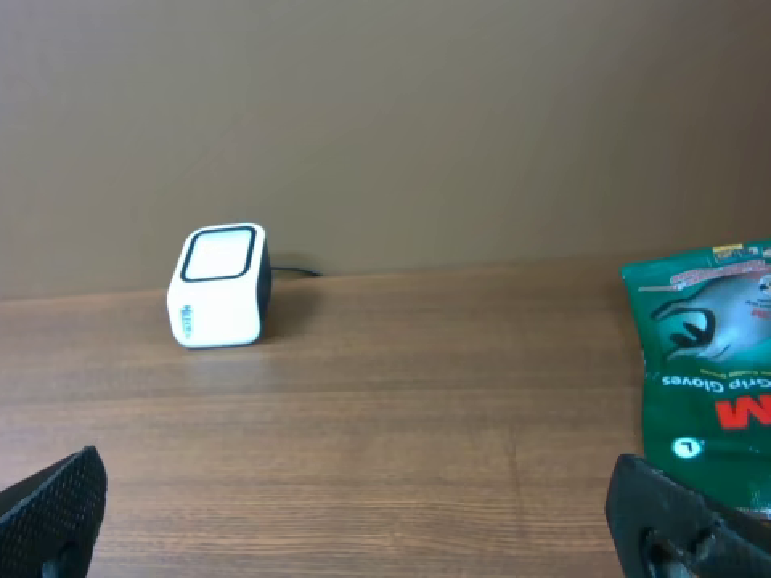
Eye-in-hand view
the teal packet at pixel [758, 392] along-axis offset from the fingertips (mm): 213
lateral correction for the teal packet at pixel [758, 392]: right
